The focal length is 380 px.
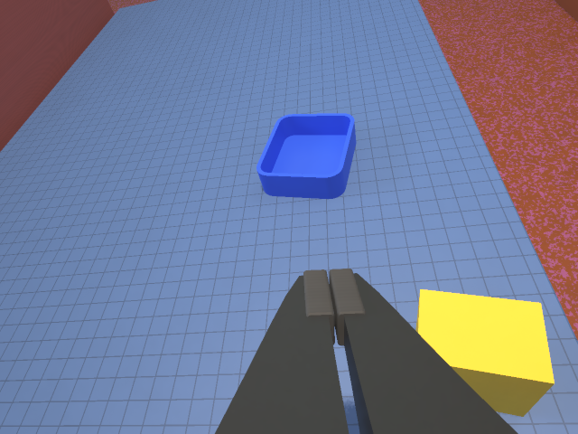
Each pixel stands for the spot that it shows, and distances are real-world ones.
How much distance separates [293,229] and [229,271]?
2.85 inches

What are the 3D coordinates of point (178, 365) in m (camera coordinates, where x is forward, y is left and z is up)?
(0.302, 0.087, -0.117)

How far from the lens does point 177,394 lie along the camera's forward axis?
0.943 ft

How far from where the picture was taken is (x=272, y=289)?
0.331 metres

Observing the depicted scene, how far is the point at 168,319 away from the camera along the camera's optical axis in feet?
1.090

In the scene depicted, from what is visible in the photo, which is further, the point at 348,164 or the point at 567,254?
the point at 567,254

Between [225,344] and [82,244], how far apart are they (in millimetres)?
218

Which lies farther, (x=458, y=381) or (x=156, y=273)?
(x=156, y=273)

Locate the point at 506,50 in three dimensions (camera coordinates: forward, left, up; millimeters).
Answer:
(1632, -924, 709)

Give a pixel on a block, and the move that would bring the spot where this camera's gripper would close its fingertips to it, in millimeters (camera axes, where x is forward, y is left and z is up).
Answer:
(490, 345), offset (69, -95, -46)

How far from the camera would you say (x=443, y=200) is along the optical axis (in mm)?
358

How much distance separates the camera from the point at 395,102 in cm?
47.2

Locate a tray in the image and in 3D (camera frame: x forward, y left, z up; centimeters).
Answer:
(308, 155), at (43.5, -2.2, 7.0)

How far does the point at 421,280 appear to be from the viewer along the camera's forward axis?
309mm

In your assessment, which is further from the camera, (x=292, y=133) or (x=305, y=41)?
(x=305, y=41)

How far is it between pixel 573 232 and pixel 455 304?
1.023m

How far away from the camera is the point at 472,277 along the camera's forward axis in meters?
0.302

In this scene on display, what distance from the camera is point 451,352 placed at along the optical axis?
20.9 cm

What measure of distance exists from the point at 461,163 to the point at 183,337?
1.013ft
